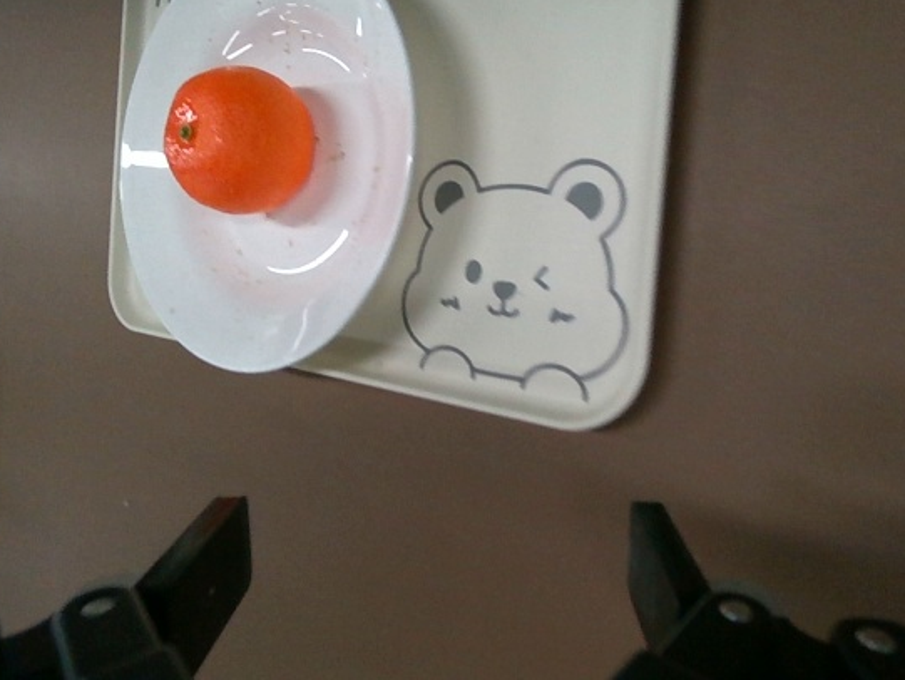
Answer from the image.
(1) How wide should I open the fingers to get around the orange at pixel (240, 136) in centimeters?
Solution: 7.1
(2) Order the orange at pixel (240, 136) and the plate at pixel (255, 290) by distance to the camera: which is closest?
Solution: orange
